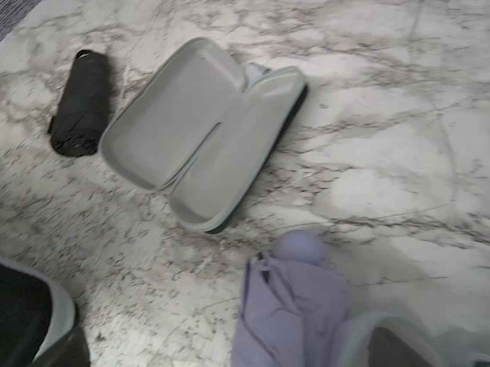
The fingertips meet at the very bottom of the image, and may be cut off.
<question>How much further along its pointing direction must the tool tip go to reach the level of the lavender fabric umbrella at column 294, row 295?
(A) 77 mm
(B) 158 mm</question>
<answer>A</answer>
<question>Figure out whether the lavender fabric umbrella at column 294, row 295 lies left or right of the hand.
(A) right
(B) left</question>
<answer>A</answer>
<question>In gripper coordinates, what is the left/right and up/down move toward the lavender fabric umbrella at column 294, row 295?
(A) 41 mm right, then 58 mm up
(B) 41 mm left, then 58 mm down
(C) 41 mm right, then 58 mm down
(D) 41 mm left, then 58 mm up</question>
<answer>C</answer>
